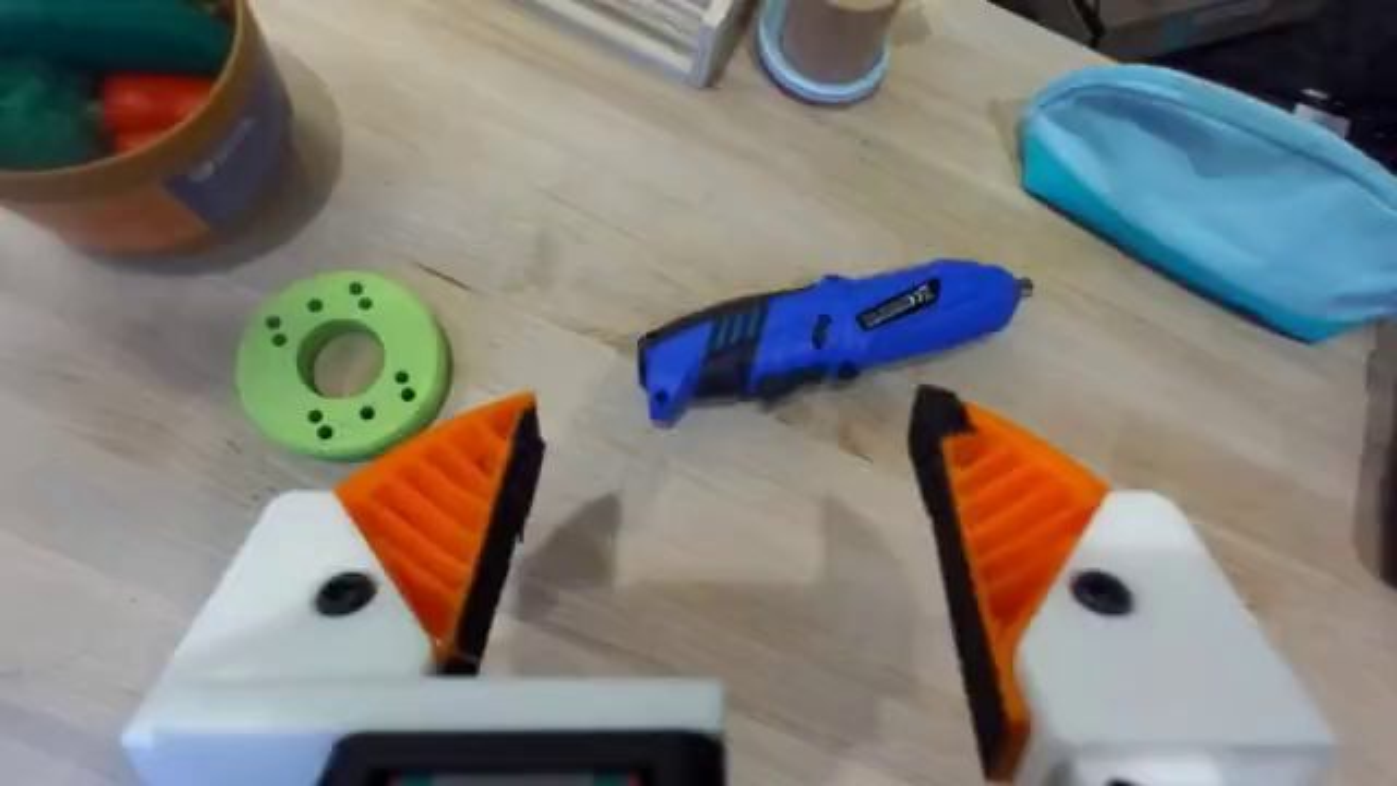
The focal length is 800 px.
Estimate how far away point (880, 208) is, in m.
0.45
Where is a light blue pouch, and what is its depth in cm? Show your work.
Position in the image: (1223, 177)
Edges: (1177, 280), (1261, 102)
Apparent size = √((1261 − 1177)² + (280 − 102)²) = 197 px
Real size ≈ 10.5 cm
Distance = focal length × real size / apparent size = 800 × 10.5 / 197 = 42.6 cm
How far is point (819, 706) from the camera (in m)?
0.38
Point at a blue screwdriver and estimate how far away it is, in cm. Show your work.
Position in the image: (830, 339)
Edges: (640, 380), (1026, 279)
Apparent size = √((1026 − 640)² + (380 − 279)²) = 399 px
Real size ≈ 20.7 cm
Distance = focal length × real size / apparent size = 800 × 20.7 / 399 = 41.5 cm
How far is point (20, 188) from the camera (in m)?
0.29
